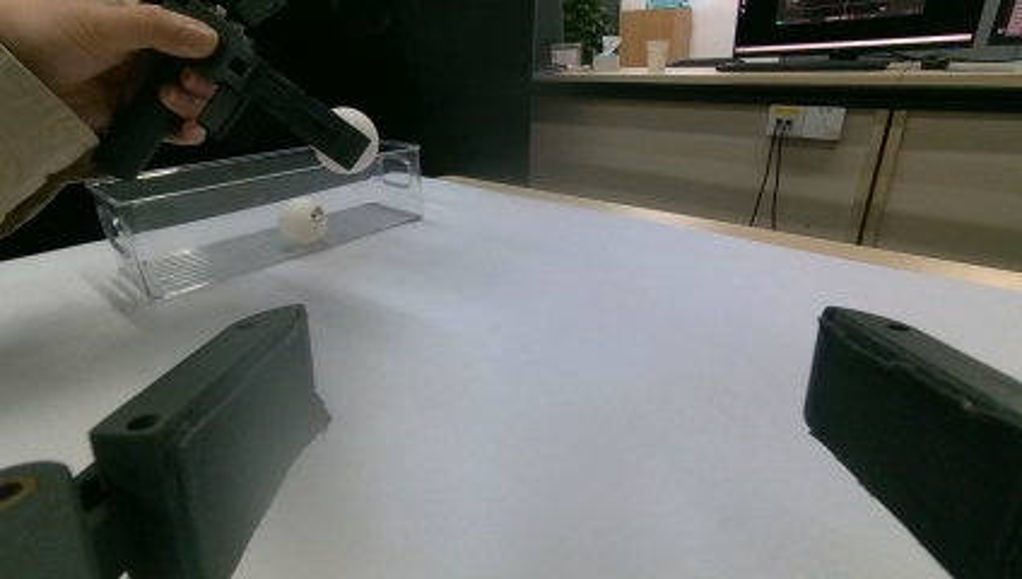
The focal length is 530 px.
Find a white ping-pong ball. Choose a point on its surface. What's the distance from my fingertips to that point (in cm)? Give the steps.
Where the fingertips would meet: pixel (551, 319), depth ≈ 11.2 cm
White ping-pong ball: pixel (302, 215), depth ≈ 43.0 cm
Ahead = object depth - fingertip depth = 43.0 - 11.2 = 31.8 cm
Right of the fingertips ≈ -17.9 cm
Down from the fingertips ≈ -6.6 cm
Total distance = √(ahead² + right² + down²) = √(31.8² + (-17.9)² + (-6.6)²) = 37.1 cm
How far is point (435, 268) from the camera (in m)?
0.41
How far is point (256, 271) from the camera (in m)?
0.42
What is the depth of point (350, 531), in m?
0.19
